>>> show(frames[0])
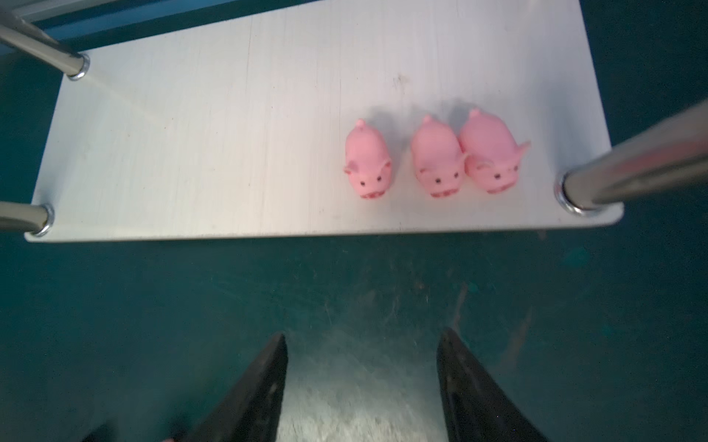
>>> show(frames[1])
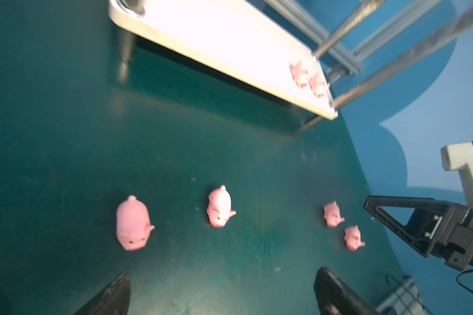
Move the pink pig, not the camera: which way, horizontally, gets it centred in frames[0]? left
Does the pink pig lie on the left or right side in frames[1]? left
